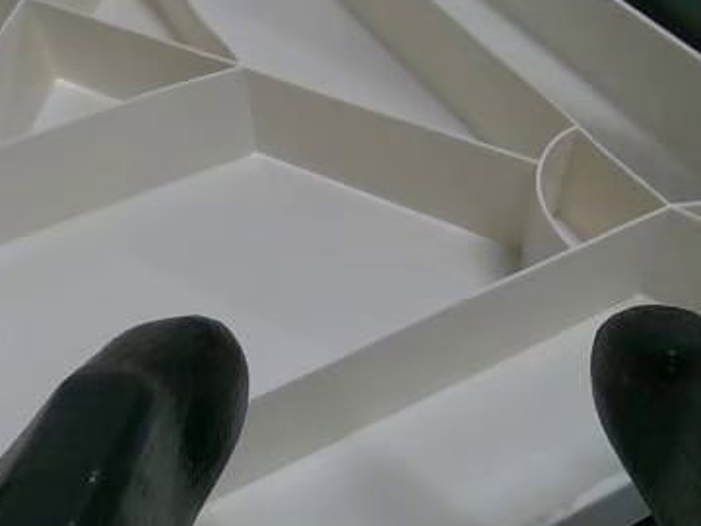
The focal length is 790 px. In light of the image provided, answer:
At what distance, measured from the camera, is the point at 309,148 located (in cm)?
22.7

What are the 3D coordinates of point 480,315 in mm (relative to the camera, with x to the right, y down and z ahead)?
(26, 11, 158)

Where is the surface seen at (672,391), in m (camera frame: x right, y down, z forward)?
(0.034, 0.013, 0.083)

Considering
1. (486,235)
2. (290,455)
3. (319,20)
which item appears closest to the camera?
(290,455)

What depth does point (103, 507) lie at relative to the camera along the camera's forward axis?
6.3 centimetres

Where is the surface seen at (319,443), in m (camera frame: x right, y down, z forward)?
(-0.006, 0.036, 0.156)

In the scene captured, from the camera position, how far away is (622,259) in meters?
0.172

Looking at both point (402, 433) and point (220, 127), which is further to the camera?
point (220, 127)

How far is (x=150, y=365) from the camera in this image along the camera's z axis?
0.079 meters

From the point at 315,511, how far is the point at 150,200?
11.1 centimetres

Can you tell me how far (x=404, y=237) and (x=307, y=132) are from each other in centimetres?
4.2

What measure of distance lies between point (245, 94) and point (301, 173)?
0.028 m

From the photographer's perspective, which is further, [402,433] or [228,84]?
[228,84]

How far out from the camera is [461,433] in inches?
6.29

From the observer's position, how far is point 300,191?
0.226m

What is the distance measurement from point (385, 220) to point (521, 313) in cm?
6.4

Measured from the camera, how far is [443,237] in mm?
212

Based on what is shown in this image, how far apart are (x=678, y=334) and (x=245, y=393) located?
0.172 ft

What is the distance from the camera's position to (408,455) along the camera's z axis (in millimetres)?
158

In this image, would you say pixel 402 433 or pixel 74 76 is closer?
pixel 402 433

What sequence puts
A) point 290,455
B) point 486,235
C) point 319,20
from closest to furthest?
point 290,455 < point 486,235 < point 319,20

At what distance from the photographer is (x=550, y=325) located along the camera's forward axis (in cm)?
16.9

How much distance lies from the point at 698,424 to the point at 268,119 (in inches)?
6.72
